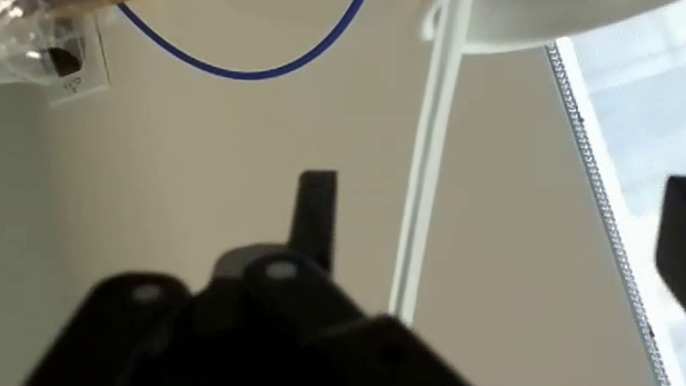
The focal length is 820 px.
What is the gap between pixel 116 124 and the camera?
31.96 inches

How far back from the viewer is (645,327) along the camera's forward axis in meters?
0.719

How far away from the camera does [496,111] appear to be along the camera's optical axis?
0.743 metres

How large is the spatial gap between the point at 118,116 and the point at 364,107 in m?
0.248

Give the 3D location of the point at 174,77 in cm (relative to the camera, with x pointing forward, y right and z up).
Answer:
(80.4, -16.7, 11.5)

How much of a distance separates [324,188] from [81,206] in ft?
2.322

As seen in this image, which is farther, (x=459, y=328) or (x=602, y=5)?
(x=459, y=328)

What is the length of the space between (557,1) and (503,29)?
0.057 feet

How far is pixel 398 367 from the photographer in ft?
0.307

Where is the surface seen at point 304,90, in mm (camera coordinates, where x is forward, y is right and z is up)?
(778, -37, 99)

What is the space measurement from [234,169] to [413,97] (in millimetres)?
185

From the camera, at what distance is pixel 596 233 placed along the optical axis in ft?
2.372

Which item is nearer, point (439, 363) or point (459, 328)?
point (439, 363)

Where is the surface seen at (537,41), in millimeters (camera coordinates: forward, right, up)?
(201, 49, 38)

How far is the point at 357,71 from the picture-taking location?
0.770 m

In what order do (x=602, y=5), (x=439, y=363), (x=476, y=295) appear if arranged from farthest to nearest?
(x=476, y=295) > (x=602, y=5) > (x=439, y=363)

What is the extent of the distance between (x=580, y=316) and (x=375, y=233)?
195mm

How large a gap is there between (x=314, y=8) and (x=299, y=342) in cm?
71.4

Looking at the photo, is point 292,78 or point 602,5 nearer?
point 602,5

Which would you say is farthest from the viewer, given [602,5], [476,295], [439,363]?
[476,295]

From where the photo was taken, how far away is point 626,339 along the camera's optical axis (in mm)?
715

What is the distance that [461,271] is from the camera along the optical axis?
74.0 cm

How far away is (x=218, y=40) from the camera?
803 millimetres
